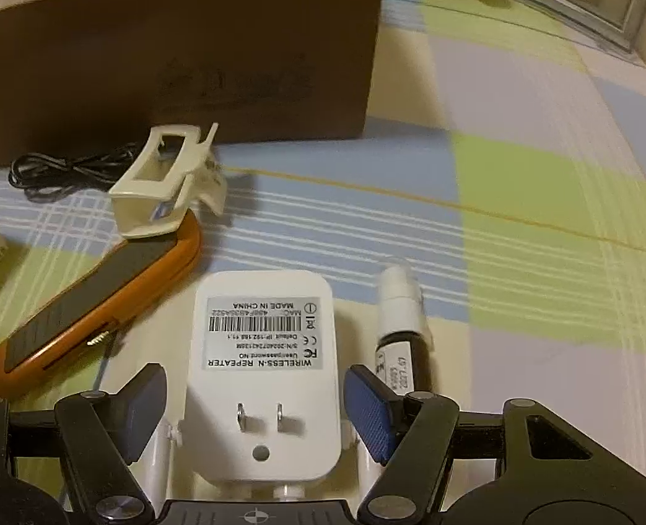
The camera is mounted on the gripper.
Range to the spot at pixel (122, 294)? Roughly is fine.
Approx. 8 in.

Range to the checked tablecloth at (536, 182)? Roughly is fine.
Approx. 11 in.

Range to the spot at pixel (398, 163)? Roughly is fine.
Approx. 11 in.

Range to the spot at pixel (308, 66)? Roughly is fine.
Approx. 10 in.

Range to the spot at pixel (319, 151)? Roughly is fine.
Approx. 11 in.

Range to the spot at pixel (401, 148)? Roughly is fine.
Approx. 12 in.

